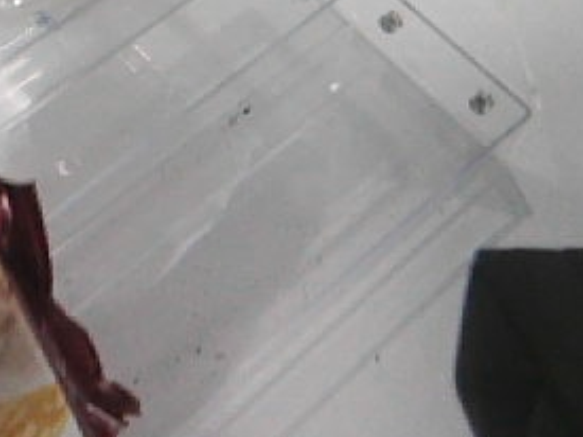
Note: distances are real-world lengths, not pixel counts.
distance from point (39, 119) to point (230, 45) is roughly 8.1 cm
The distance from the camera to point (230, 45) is 40.6 cm.
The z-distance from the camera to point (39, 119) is 38.2 cm.
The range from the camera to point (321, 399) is 35.7 cm.
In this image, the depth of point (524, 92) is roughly 41.4 cm.
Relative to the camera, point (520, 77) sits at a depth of 41.7 cm.
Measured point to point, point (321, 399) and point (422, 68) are 13.5 cm apart.
